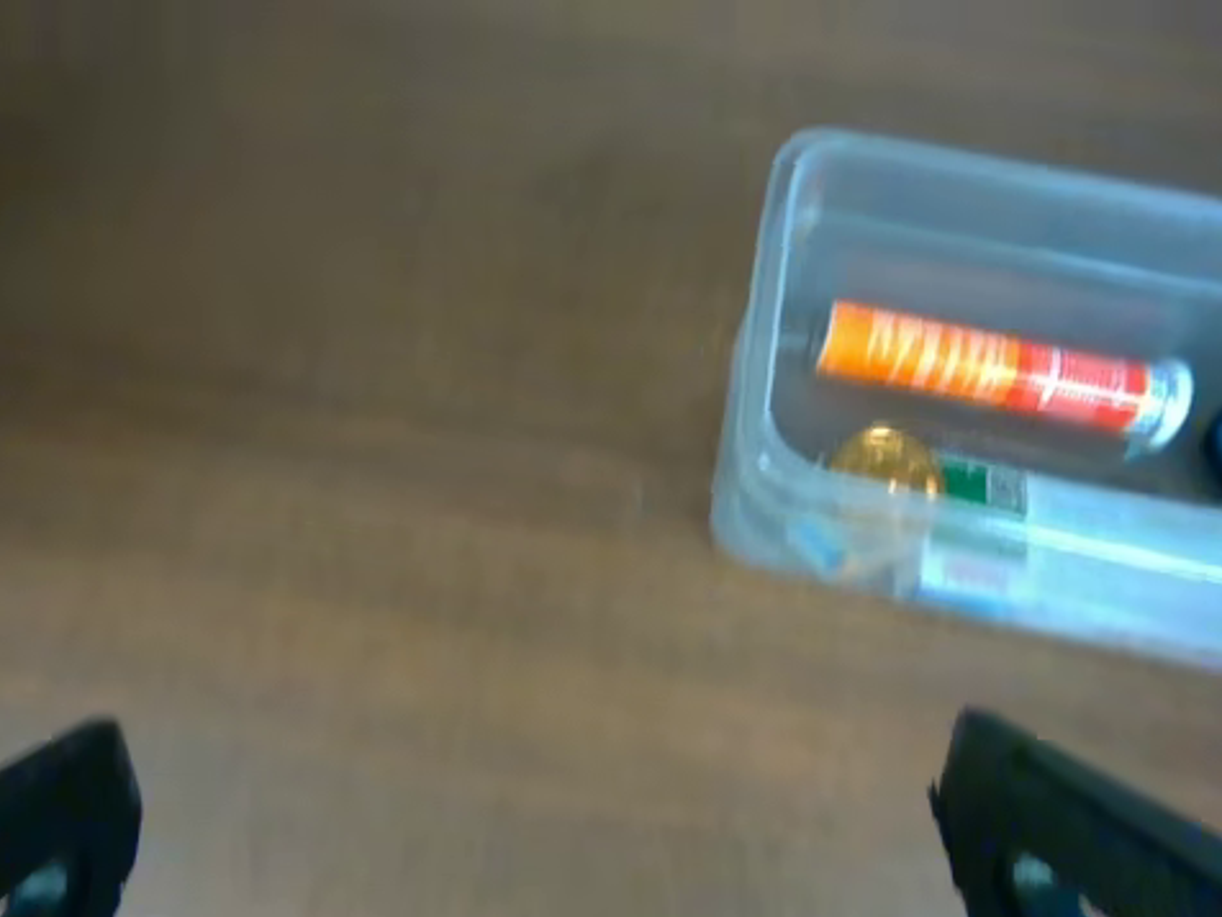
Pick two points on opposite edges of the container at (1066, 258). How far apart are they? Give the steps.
Physical span ≈ 15.8 cm
Edges: (1030, 627), (1114, 180)
Span in pixels = √((1114 − 1030)² + (627 − 180)²) = 455 px
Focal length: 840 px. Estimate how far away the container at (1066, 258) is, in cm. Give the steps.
Distance from the camera = focal length × physical span ÷ span in pixels = 840 × 15.8 ÷ 455 = 29.2 cm
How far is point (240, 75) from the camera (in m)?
0.418
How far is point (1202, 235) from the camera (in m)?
0.277
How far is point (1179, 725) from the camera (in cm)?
30.0
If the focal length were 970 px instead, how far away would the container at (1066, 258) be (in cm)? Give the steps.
Distance from the camera = focal length × physical span ÷ span in pixels = 970 × 15.8 ÷ 455 = 33.7 cm
